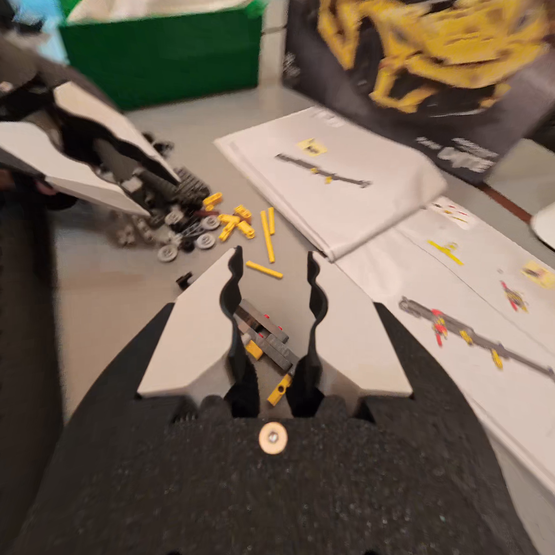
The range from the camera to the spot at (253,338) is 0.196 m.
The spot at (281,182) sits 0.299 m from the camera.
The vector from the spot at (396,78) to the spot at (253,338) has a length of 0.375 m.
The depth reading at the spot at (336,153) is 0.332 m.
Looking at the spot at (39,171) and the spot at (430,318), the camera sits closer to the spot at (39,171).
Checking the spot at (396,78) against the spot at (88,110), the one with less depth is the spot at (88,110).
